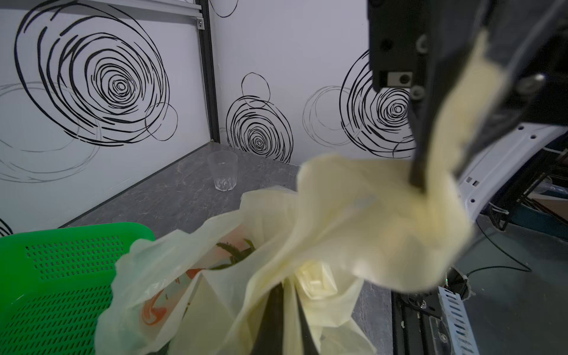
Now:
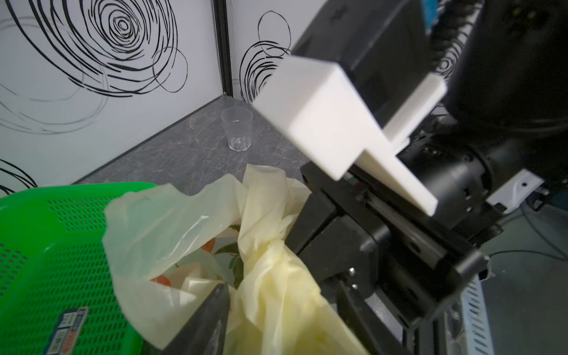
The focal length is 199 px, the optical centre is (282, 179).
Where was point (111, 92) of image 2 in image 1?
[103, 142]
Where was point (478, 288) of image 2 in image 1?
[461, 308]
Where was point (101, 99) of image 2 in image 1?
[93, 149]
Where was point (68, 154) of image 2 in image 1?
[52, 202]
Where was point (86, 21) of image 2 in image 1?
[88, 84]
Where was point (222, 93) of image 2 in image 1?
[209, 140]
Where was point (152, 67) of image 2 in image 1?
[144, 120]
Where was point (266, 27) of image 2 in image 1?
[248, 85]
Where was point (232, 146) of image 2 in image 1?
[218, 187]
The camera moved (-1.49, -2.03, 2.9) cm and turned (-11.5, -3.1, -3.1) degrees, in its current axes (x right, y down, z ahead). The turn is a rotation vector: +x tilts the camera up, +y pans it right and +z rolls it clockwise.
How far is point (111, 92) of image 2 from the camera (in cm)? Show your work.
In image 1: (103, 142)
Lens distortion: small
With the camera's turn undone = (103, 142) rotated by (11.5, 3.1, 3.1) degrees = (114, 92)
Disparity in x = 114 - 111 = 3 px, too small to triangulate
Depth by eye: about 48.6 cm
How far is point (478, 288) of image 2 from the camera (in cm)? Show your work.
In image 1: (461, 308)
Lens distortion: small, but non-square pixels can throw off triangulation
Depth by eye: about 37.4 cm
